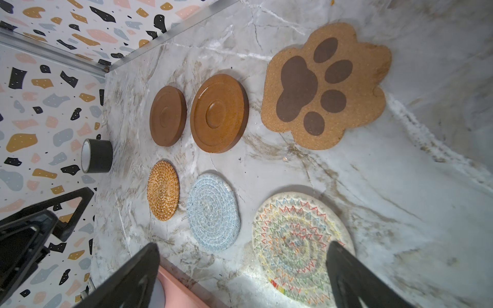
### Please estimate the fingertips' distance from the blue coaster near x=213, y=215. Answer in a sentence.
The fingertips are 6.6 inches from the blue coaster near x=213, y=215.

### How far across, left or right, is the paw-shaped coaster near x=324, y=95 from the jaws? Tell me briefly.
About 3.3 inches to the right.

### Along the direction of approach, how far does the paw-shaped coaster near x=324, y=95 lie ahead of the tips? Tell me briefly.
Around 4.6 inches forward.

